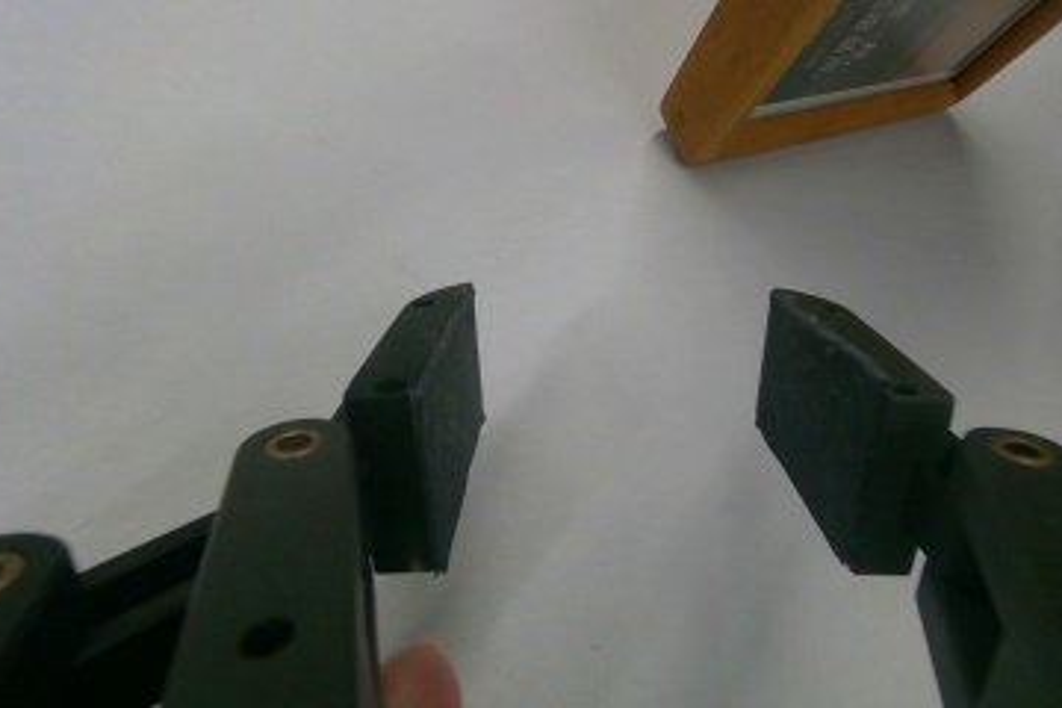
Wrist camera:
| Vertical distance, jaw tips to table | 37 millimetres. |
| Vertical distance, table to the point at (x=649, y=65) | 0 millimetres. |
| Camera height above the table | 125 millimetres. |
